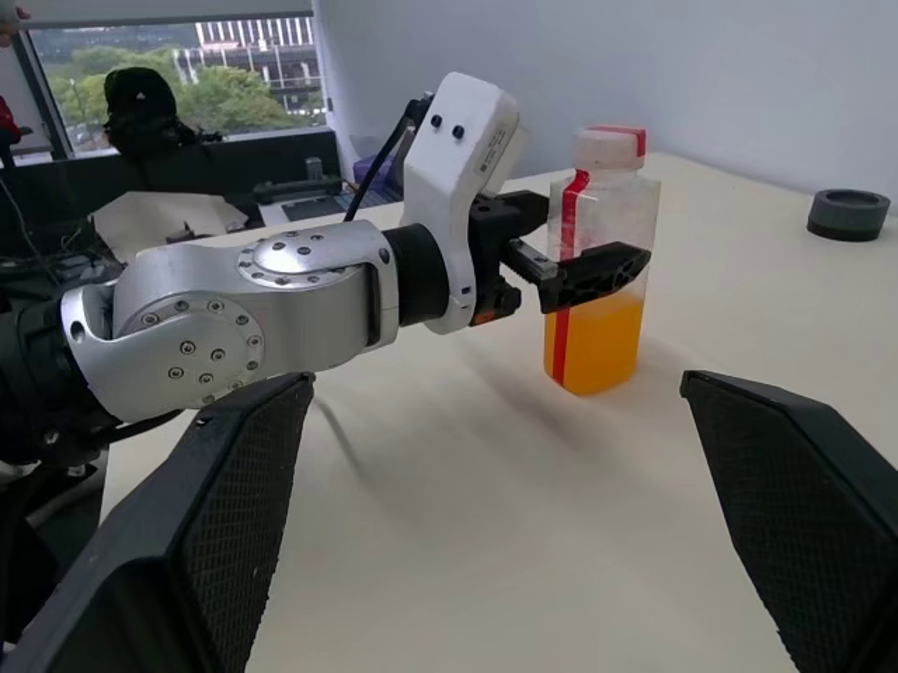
Along its longest axis, the white cap at x=604, y=147 measures 36 millimetres.
Going straight from the bottle at x=604, y=206 to the white cap at x=604, y=147 covers 31 millimetres.
